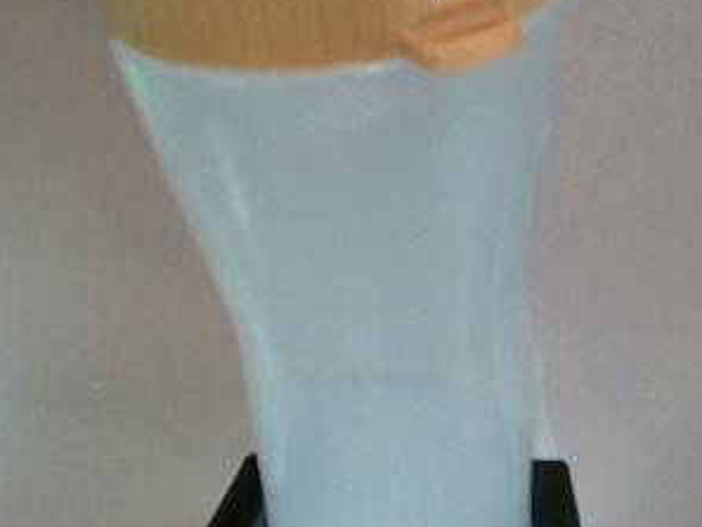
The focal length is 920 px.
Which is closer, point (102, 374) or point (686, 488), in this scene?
point (102, 374)

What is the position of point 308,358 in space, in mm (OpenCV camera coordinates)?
(-5, 12, 120)

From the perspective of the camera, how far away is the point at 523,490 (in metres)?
0.137

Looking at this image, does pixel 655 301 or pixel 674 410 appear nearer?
pixel 655 301

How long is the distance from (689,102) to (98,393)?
0.483 m

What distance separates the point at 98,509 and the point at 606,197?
0.721 m

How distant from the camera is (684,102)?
13.51 inches

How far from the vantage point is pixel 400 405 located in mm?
121

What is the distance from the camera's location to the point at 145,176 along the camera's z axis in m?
0.431

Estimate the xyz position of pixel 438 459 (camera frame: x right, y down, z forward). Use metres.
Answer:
(0.012, 0.026, 0.125)

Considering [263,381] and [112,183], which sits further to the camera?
[112,183]

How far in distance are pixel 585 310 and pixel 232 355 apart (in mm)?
229

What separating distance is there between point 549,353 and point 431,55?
472 millimetres

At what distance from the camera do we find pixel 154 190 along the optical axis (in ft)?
1.445

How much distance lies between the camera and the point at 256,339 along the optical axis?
0.405 feet

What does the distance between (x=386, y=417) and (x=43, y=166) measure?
1.149 ft

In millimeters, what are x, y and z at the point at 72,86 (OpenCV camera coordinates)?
(-111, -72, 380)

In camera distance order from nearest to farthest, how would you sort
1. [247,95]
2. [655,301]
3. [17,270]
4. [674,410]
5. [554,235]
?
[247,95]
[554,235]
[655,301]
[17,270]
[674,410]

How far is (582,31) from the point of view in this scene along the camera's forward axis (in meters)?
0.317

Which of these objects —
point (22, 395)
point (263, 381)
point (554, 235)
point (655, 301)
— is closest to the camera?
point (263, 381)

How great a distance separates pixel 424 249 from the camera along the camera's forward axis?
0.373ft

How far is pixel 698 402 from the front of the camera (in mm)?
598

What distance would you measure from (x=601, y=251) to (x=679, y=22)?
0.528 ft
